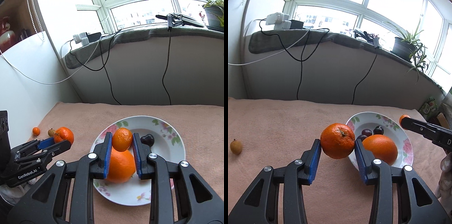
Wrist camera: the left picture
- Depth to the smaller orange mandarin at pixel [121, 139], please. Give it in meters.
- 0.112 m.
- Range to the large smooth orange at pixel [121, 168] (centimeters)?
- 13.8 cm.
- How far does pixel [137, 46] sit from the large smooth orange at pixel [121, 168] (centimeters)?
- 34.6 cm.
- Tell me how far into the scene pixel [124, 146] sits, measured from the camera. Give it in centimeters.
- 11.1 cm.
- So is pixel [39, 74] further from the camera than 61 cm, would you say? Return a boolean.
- False
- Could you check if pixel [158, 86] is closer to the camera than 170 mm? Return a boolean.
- False
